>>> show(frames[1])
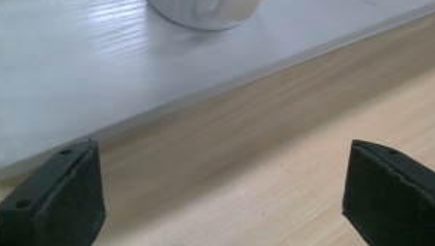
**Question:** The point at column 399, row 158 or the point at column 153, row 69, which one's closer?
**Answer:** That would be the point at column 399, row 158.

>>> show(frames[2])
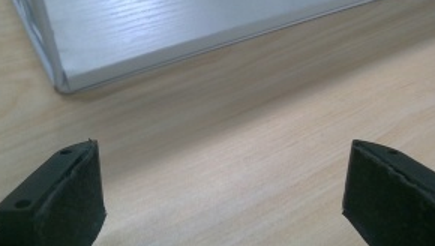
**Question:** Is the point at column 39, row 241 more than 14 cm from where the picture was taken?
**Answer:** No

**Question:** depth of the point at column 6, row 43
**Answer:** Approximately 16.9 cm.

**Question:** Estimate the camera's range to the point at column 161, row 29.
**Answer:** 17.6 cm, roughly.

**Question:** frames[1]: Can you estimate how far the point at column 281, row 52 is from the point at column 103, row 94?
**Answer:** I'd say 11.8 cm.

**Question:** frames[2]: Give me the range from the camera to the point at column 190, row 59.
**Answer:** I'd estimate 18.8 cm.

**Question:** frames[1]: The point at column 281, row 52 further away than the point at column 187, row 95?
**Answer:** Yes

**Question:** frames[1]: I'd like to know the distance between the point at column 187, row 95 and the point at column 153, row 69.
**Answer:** They're about 2.6 cm apart.

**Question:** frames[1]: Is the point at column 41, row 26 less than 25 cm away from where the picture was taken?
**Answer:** Yes

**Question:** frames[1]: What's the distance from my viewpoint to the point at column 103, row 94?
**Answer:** Depth: 17.3 cm.

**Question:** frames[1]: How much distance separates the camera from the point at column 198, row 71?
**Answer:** Somewhere near 19.6 cm.

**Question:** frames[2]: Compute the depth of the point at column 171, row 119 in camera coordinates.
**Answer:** The camera is 16.1 cm from the point at column 171, row 119.

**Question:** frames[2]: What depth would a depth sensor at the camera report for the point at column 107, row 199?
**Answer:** Estimated at 13.1 cm.

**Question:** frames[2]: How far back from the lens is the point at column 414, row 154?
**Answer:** Its depth is about 18.0 cm.

